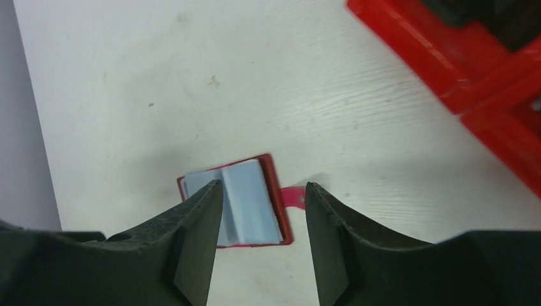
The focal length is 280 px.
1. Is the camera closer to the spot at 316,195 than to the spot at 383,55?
Yes.
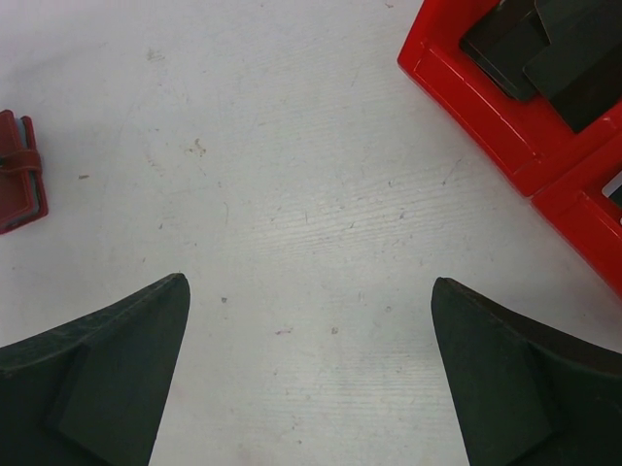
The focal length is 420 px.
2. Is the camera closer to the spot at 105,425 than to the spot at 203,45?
Yes.
